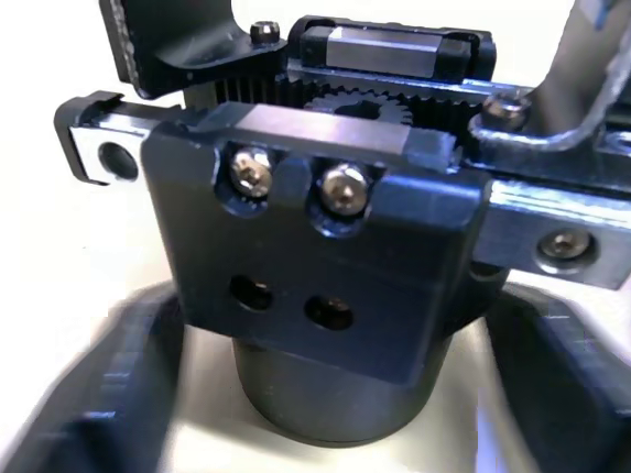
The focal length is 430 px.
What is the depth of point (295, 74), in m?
0.075
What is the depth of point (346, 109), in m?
0.067
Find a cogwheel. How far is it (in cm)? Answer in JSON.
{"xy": [369, 105], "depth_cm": 6.7}
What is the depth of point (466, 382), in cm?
9.7
